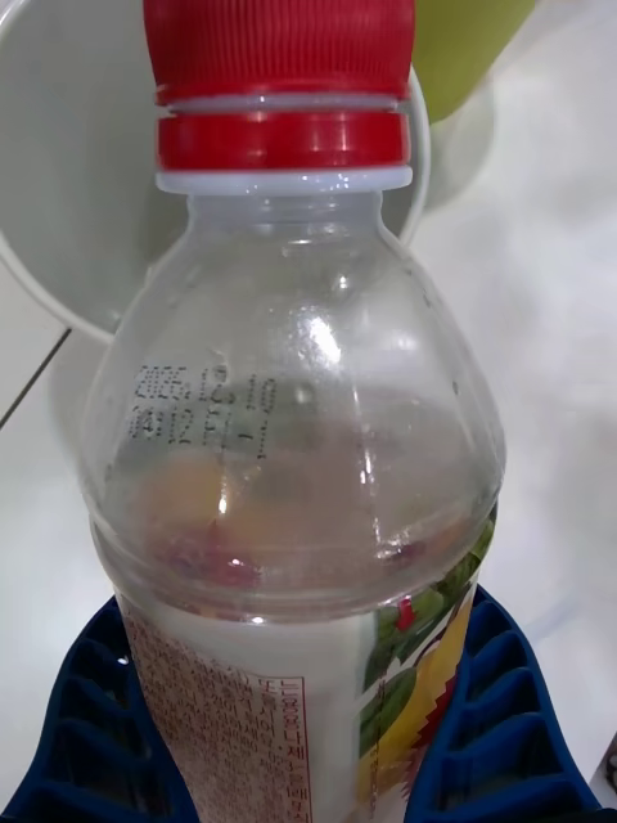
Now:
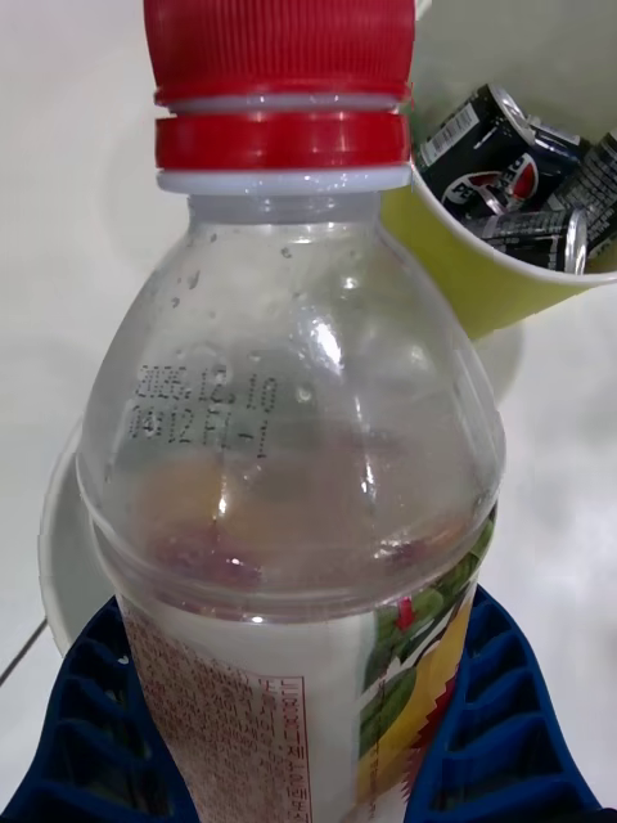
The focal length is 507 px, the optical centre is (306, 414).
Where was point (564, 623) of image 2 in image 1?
[542, 401]
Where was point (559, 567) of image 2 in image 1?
[537, 348]
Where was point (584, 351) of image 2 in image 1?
[560, 134]
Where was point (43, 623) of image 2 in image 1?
[13, 403]
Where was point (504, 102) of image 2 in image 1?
out of view
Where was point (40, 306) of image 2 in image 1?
out of view
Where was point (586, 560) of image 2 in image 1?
[564, 340]
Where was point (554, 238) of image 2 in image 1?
out of view
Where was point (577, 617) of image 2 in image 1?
[555, 396]
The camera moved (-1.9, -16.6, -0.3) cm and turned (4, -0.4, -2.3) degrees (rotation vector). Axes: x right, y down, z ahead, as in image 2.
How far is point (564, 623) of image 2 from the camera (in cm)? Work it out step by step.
In image 1: (542, 401)
Lens distortion: small
With the camera's turn undone = (542, 401) rotated by (-4, 0.4, 2.3) degrees = (546, 446)
Shift in y = 446 − 623 = -177 px
Pixels from centre = 446 − 414 = 32 px
Depth = (focal length × move down − pixels from centre × move ahead) / shift = (507 × (-16.6) − 32 × (-0.3)) / (-177) = (-8416.2 − (-9.6)) / (-177) = -8406.6 / (-177) = 47.5 cm
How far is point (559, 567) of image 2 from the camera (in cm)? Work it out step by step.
In image 1: (537, 348)
Lens distortion: small
With the camera's turn undone = (537, 348) rotated by (-4, 0.4, 2.3) degrees = (542, 393)
Shift in y = 393 − 567 = -174 px
Pixels from centre = 393 − 414 = -21 px
Depth = (focal length × move down − pixels from centre × move ahead) / shift = (507 × (-16.6) − (-21) × (-0.3)) / (-174) = (-8416.2 − 6.3) / (-174) = -8422.5 / (-174) = 48.4 cm
